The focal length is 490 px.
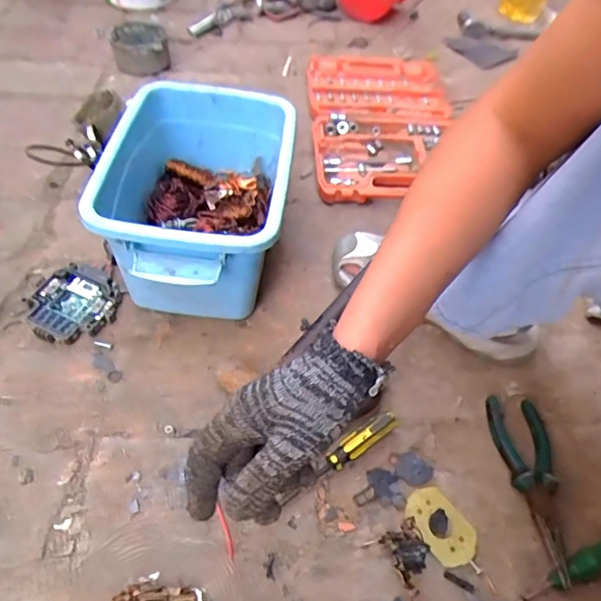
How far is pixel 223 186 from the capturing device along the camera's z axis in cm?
68.7

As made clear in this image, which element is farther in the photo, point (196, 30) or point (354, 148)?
point (196, 30)

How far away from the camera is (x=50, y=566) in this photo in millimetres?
433

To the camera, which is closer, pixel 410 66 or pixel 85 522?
pixel 85 522

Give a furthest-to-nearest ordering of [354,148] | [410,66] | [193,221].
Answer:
[410,66] → [354,148] → [193,221]

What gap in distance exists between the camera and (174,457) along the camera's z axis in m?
0.501

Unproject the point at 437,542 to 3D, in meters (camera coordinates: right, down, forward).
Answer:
(0.132, 0.233, 0.476)

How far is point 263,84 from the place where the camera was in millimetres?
946

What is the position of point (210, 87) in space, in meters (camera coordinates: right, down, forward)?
(-0.118, -0.279, 0.647)

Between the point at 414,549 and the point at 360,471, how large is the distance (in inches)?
3.61

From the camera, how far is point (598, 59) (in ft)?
0.945

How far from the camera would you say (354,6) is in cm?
101.6

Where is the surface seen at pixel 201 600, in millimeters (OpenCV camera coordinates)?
(-85, 256, 422)

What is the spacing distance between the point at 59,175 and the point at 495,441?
69.5cm

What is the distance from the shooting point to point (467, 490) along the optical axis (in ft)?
1.675

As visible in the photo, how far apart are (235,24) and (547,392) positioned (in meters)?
0.967

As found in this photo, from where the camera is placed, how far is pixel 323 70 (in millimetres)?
937

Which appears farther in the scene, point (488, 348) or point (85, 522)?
point (488, 348)

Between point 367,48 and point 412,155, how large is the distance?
37.7 centimetres

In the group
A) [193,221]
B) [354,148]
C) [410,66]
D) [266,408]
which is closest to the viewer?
[266,408]

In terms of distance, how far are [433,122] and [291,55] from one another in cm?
33.6

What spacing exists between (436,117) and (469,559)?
70.0cm

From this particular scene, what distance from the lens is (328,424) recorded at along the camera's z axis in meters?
0.310
